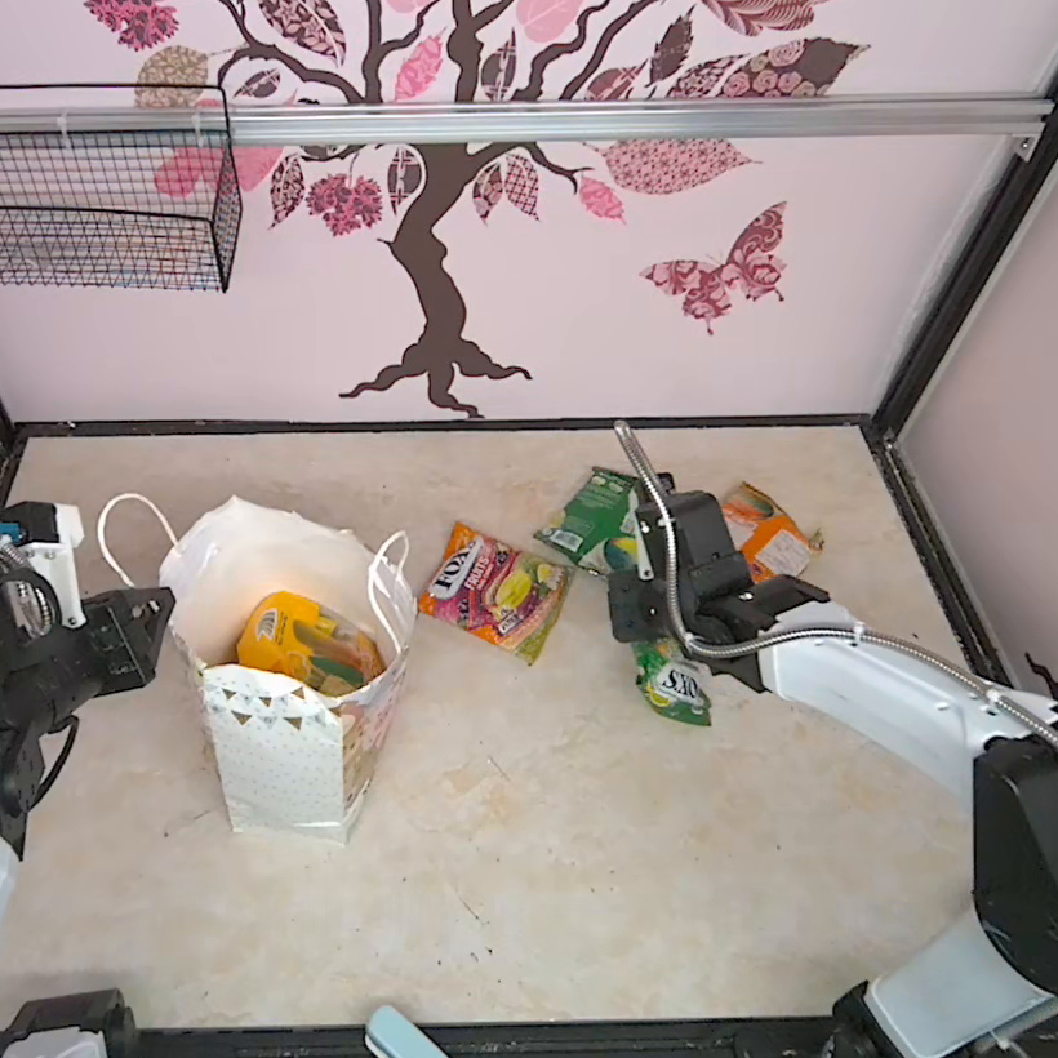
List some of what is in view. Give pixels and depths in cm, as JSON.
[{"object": "black wire basket", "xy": [143, 178], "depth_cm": 95.6}]
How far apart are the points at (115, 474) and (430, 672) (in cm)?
48.8
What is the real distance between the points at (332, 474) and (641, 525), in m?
0.53
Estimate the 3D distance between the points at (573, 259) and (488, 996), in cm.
78.6
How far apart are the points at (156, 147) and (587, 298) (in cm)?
53.1
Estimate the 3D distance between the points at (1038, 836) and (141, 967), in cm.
69.5
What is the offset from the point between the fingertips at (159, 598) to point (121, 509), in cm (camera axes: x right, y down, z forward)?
-1.4, -7.1, -5.2
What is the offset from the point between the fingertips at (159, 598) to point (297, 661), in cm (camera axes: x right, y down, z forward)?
9.6, 6.9, 12.0
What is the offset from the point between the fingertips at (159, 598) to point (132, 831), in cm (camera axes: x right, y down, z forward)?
-6.7, 24.0, 15.6
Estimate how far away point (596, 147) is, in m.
0.99
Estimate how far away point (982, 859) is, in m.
0.49
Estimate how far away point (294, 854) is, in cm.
88.3
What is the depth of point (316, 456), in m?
1.21
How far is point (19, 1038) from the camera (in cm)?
64.2
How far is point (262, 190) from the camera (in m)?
1.02
